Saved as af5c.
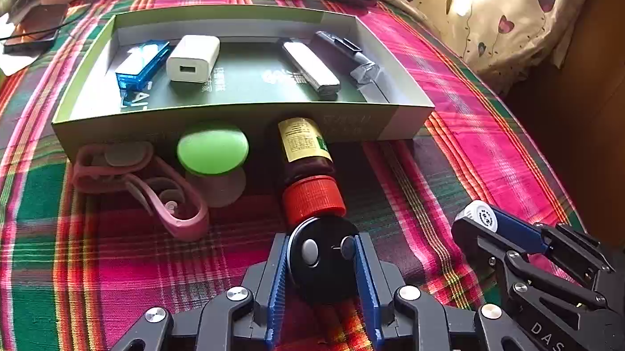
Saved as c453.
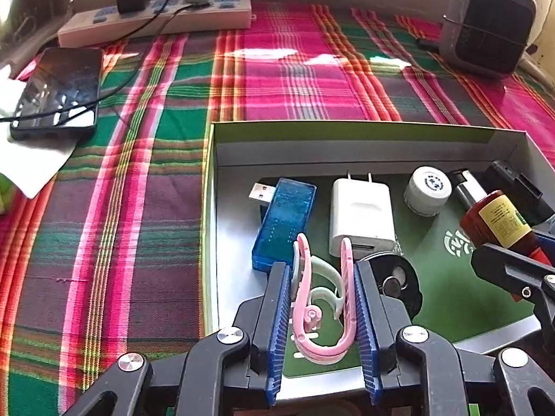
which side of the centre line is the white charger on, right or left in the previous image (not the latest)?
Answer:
left
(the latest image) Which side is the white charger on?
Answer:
right
